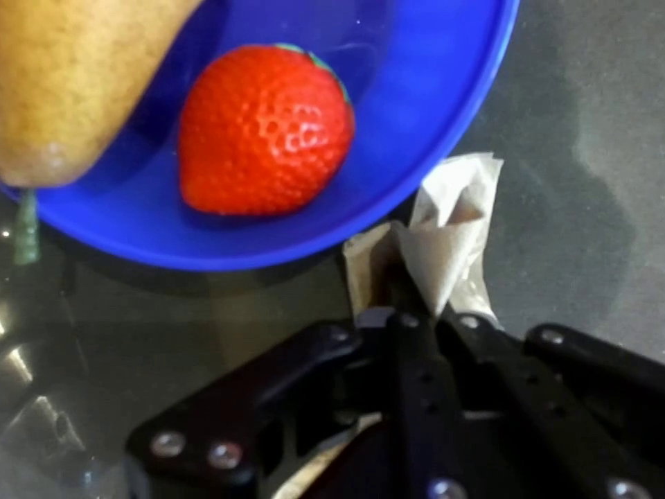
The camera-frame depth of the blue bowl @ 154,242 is 128 millimeters.
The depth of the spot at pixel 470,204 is 146 millimeters.
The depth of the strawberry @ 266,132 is 114 millimeters.
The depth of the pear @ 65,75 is 99 millimeters.
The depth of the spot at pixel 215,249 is 128 millimeters.
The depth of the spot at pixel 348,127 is 128 millimeters.
